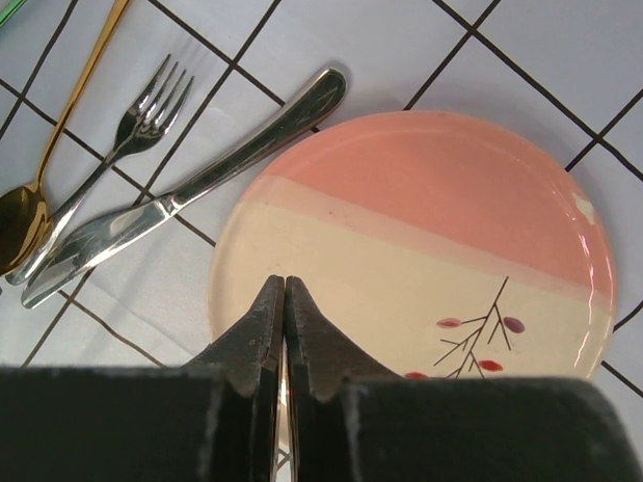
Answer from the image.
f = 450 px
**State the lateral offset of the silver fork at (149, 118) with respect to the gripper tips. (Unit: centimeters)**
It comes to 7 centimetres left.

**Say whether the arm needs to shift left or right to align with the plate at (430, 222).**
I'd say right.

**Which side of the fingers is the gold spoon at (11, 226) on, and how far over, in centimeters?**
Roughly 15 centimetres left.

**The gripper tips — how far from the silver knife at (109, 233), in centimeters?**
The gap is 14 centimetres.

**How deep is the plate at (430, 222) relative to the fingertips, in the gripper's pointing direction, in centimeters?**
7 centimetres from the fingertips.

